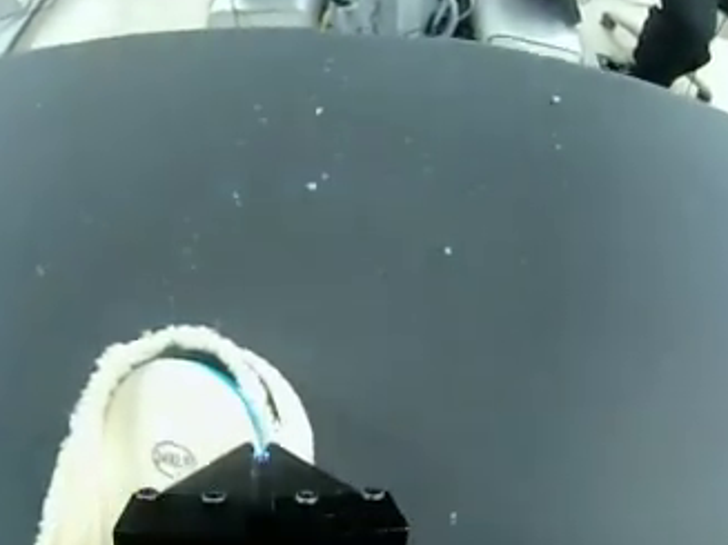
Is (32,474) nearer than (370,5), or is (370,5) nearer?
(32,474)

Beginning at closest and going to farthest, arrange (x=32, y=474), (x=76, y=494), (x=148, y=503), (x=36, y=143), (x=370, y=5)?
(x=148, y=503), (x=76, y=494), (x=32, y=474), (x=36, y=143), (x=370, y=5)

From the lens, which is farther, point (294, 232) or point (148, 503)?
point (294, 232)

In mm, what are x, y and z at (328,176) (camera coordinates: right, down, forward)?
(-15, -42, 206)

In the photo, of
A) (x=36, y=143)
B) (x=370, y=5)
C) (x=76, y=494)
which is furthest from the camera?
(x=370, y=5)

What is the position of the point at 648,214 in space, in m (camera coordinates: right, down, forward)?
(0.144, -0.028, 0.202)

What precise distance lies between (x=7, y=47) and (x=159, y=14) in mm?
598

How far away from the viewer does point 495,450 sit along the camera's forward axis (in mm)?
168

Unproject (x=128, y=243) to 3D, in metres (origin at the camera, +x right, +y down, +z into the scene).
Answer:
(-0.107, -0.014, 0.195)

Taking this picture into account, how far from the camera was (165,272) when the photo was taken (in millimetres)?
190

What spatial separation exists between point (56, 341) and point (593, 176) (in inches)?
10.44

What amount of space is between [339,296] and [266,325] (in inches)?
1.24

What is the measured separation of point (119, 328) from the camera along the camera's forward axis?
18.2 cm

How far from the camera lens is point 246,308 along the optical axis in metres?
0.186

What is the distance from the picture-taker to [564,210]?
0.662 feet

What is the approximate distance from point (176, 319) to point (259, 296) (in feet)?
0.119

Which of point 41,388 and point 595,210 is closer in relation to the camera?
point 41,388

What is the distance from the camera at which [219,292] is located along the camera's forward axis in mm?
188

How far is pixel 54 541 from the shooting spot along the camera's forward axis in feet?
0.288

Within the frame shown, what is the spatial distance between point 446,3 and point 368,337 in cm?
90.9

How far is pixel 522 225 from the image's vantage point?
19.9cm

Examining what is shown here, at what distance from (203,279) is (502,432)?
5.39 inches

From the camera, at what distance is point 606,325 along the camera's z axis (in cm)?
18.4
